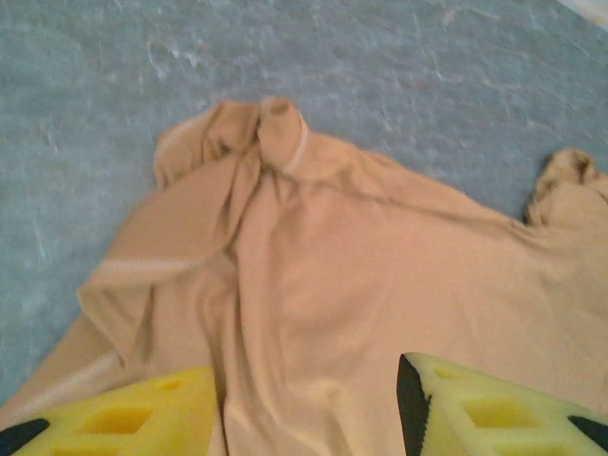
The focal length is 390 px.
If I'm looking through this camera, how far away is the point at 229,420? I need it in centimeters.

26.3 centimetres

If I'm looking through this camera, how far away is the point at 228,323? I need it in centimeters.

26.7 centimetres

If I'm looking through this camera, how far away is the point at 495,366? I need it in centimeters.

33.7 centimetres

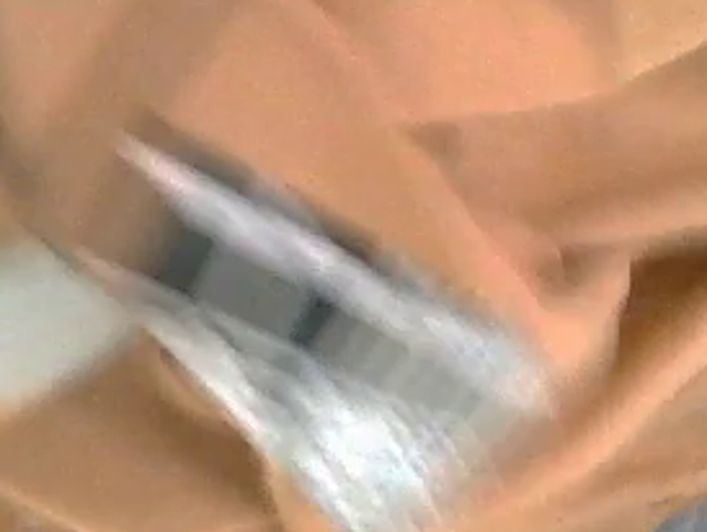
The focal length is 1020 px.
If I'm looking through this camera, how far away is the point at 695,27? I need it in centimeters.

17.8 centimetres

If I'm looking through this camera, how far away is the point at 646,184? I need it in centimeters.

20.1 centimetres

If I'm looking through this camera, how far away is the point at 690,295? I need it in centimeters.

21.7 centimetres

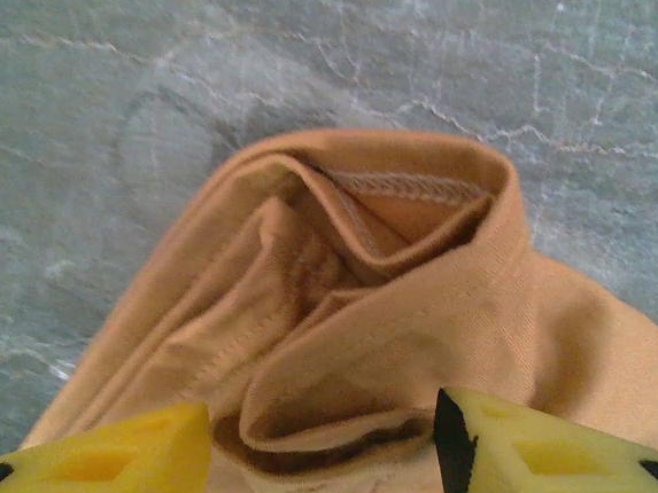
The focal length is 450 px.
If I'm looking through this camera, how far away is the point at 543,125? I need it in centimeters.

10.9 centimetres

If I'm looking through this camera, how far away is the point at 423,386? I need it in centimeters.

9.3 centimetres

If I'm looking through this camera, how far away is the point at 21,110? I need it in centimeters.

9.4 centimetres

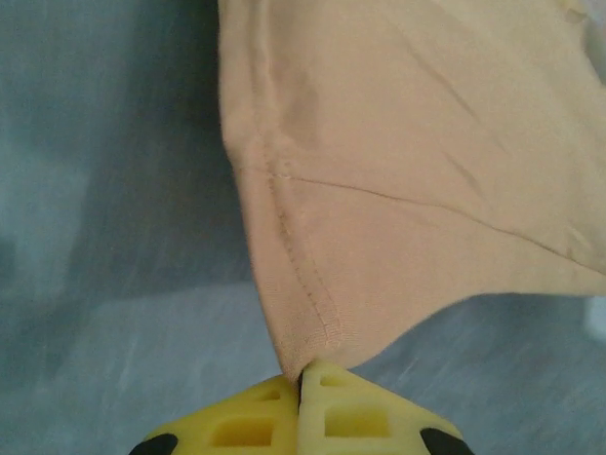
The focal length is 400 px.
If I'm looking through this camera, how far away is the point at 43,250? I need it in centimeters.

16.8 centimetres

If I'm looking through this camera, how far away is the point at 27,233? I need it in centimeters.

16.5 centimetres

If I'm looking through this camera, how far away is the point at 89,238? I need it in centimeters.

18.0 centimetres

